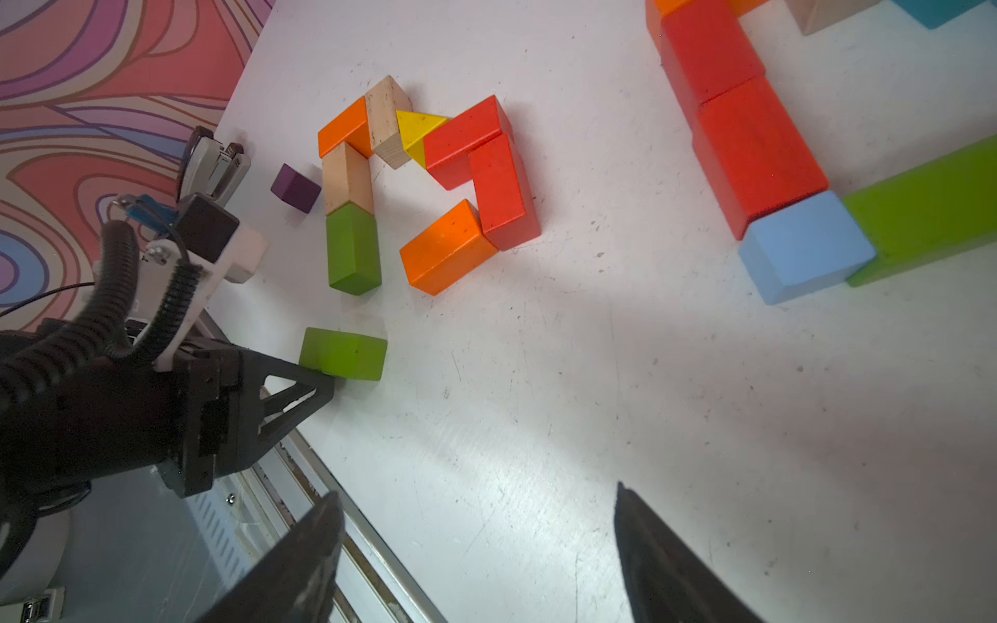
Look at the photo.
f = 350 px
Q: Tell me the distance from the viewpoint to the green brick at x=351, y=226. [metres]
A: ~0.281 m
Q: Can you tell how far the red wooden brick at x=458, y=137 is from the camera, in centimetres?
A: ~24.5 cm
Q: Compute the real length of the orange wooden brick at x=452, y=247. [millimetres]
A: ~59 mm
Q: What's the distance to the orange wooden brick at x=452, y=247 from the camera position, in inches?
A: ~9.0 in
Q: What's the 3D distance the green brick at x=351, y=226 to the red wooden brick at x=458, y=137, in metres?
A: ~0.108 m
